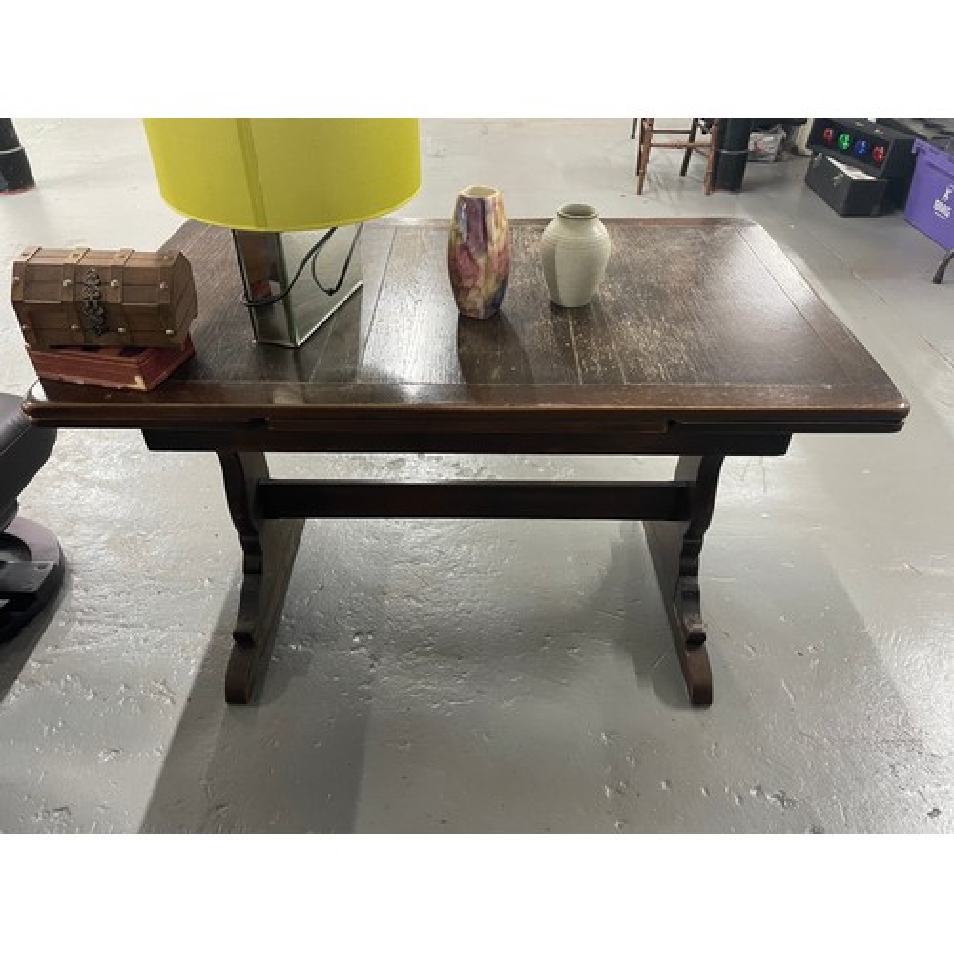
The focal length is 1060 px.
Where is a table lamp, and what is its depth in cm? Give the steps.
Position in the image: (289, 203)
Endpoints: (149, 149), (384, 214)
Apparent span = √((384 - 149)² + (214 - 149)²) = 244 px
Physical span ≈ 34.9 cm
Depth = focal length · physical span / apparent span = 1060 · 34.9 / 244 = 151.6 cm
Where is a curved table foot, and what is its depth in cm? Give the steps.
Position in the image: (256, 573)
Endpoints: (248, 701), (256, 453)
Apparent span = √((256 - 248)² + (701 - 453)²) = 248 px
Physical span ≈ 49.5 cm
Depth = focal length · physical span / apparent span = 1060 · 49.5 / 248 = 211.6 cm
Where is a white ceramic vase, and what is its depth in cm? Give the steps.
Position in the image: (575, 254)
Endpoints: (569, 306), (579, 203)
Apparent span = √((579 - 569)² + (306 - 203)²) = 103 px
Physical span ≈ 17.2 cm
Depth = focal length · physical span / apparent span = 1060 · 17.2 / 103 = 177.0 cm
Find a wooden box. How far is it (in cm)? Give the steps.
Position in the image: (103, 298)
Endpoints: (12, 294), (195, 302)
Apparent span = √((195 - 12)² + (302 - 294)²) = 183 px
Physical span ≈ 27.4 cm
Depth = focal length · physical span / apparent span = 1060 · 27.4 / 183 = 158.7 cm
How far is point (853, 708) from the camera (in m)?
2.05
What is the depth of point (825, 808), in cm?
188.4
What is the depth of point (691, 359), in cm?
171.2
